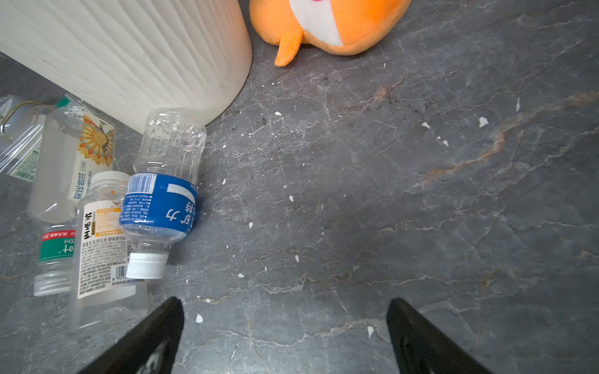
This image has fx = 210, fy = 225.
- Estimate the camera-relative 3D coordinates of the white-capped bottle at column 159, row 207. Units: metres. Axes: x right, y down, z forward.
= (-0.115, 0.017, 0.190)
- Find the barcode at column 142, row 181 in the camera frame (x right, y down, z forward) and report its coordinates in metres.
= (-0.132, -0.005, 0.194)
- how far is the white-yellow label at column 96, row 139 from the camera along each axis (x right, y down, z forward)? give three numbers in metres.
= (-0.245, -0.058, 0.271)
